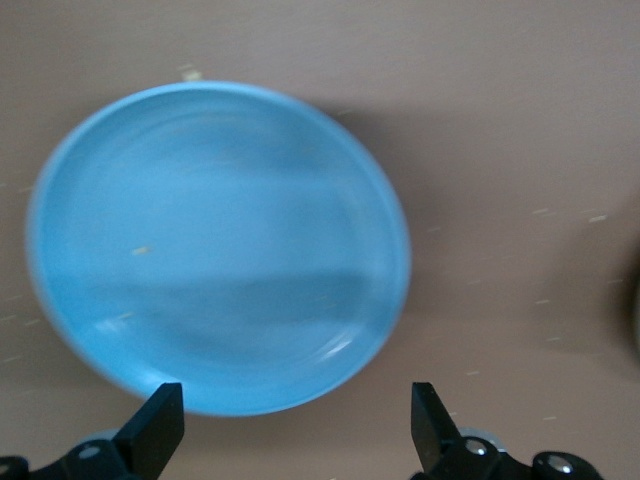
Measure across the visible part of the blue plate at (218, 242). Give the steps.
Real size ≈ 19.9 cm
Opposite edges: (36, 188), (401, 305)
Size in pixels = √((401 − 36)² + (305 − 188)²) = 383 px
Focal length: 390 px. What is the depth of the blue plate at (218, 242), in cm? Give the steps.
Distance from the camera = focal length × real size ÷ size in pixels = 390 × 19.9 ÷ 383 = 20.3 cm
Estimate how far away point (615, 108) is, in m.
0.216
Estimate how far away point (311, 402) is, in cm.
28.3
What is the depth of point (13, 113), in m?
0.197
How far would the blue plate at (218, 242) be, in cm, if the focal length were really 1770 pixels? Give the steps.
Distance from the camera = focal length × real size ÷ size in pixels = 1770 × 19.9 ÷ 383 = 92.0 cm
